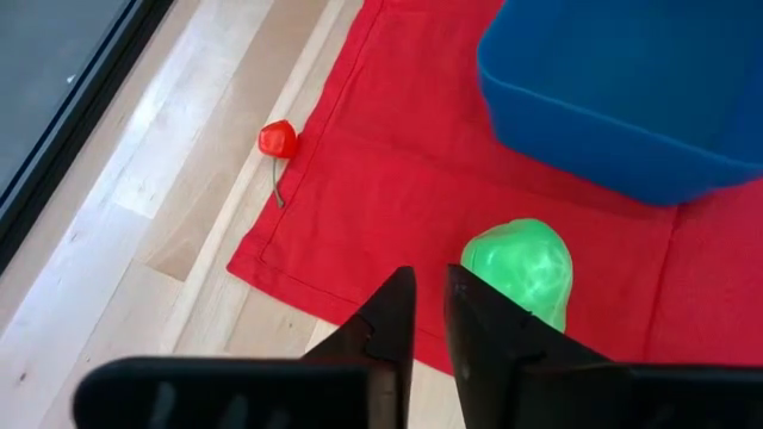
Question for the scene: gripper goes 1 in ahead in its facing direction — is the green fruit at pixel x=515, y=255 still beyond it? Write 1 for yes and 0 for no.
1
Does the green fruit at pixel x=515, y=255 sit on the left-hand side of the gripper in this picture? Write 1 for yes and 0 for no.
0
